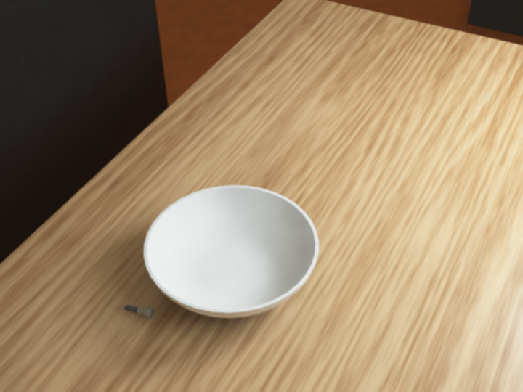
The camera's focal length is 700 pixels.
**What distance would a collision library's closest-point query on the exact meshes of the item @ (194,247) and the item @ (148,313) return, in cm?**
2.1 cm.

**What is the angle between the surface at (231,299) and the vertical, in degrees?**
88 deg.

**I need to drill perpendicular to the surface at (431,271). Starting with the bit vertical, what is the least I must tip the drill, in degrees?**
0 deg.

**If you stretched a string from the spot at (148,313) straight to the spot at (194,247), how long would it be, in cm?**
9.5 cm.

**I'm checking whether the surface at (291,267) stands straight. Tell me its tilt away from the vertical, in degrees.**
56 deg.

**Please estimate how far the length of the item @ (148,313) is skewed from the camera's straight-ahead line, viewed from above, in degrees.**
72 deg.

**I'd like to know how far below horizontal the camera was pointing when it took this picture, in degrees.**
42 deg.

